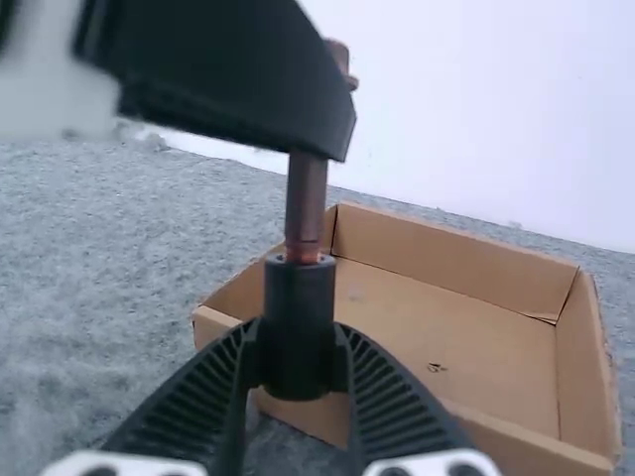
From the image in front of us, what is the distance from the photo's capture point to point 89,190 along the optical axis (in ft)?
1.32

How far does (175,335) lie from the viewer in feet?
0.77

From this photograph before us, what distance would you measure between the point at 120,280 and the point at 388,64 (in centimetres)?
34.0

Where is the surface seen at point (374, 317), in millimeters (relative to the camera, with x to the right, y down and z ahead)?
(31, 51, 286)

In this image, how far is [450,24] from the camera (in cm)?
43.2

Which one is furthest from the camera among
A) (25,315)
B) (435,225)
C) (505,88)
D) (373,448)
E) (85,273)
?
(505,88)

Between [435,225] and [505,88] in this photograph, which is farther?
[505,88]

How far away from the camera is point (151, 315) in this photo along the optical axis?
0.25m

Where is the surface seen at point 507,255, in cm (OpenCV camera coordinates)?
(11.9, 1.1, 29.6)

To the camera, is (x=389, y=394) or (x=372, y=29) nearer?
(x=389, y=394)

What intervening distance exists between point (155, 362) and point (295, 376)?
12.4cm

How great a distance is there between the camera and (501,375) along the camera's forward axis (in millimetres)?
249

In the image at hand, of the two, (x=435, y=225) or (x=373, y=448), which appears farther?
(x=435, y=225)

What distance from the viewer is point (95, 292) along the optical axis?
0.26 meters

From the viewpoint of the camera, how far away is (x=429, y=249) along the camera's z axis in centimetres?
31.6

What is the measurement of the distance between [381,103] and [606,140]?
0.22m

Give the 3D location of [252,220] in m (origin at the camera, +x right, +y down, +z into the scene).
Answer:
(-0.066, -0.016, 0.397)

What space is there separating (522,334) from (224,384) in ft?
0.78

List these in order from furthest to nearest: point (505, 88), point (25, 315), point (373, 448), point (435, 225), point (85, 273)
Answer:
point (505, 88)
point (435, 225)
point (85, 273)
point (25, 315)
point (373, 448)

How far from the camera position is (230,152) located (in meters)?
0.56

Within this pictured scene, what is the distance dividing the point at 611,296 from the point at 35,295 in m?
0.41

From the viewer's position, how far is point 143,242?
0.32m

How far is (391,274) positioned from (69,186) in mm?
299
